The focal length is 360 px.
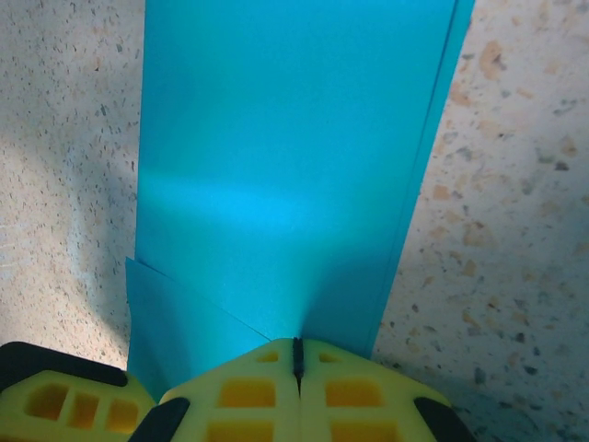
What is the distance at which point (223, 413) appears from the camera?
5.9 centimetres

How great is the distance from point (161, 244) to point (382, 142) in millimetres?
91

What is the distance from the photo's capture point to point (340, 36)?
73mm

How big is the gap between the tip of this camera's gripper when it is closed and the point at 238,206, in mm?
44

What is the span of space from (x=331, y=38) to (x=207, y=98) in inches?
1.67

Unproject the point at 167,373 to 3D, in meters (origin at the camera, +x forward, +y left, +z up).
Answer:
(0.140, 0.050, -0.058)

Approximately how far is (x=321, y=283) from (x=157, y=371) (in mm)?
98

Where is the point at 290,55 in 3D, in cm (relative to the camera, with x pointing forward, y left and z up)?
(8.1, 0.1, 3.8)

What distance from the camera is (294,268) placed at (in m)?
0.090

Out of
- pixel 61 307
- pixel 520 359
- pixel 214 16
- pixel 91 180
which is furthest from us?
pixel 61 307

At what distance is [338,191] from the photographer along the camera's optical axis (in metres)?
0.079

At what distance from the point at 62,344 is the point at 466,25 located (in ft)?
0.860

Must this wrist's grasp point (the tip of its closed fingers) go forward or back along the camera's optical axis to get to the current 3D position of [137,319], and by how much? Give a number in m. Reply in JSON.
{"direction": "forward", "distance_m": 0.058}

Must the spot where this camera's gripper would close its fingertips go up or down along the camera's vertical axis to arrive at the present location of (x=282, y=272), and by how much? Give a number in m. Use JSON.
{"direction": "up", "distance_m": 0.022}

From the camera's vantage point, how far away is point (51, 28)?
6.43 inches

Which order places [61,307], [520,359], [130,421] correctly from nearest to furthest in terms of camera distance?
1. [520,359]
2. [130,421]
3. [61,307]

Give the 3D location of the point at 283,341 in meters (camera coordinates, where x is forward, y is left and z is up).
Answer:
(0.087, 0.003, -0.028)

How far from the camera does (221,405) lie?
0.066 meters

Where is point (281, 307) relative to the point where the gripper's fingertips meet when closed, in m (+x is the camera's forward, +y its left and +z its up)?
(0.002, 0.005, 0.013)

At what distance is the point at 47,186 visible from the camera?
19.7 cm

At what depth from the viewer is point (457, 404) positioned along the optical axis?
2.80 inches

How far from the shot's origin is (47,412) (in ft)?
0.363

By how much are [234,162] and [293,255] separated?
0.100 ft

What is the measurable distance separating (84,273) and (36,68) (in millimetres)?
107

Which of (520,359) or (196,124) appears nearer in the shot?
(520,359)

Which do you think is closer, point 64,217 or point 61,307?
point 64,217

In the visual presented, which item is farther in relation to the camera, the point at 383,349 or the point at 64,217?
the point at 64,217
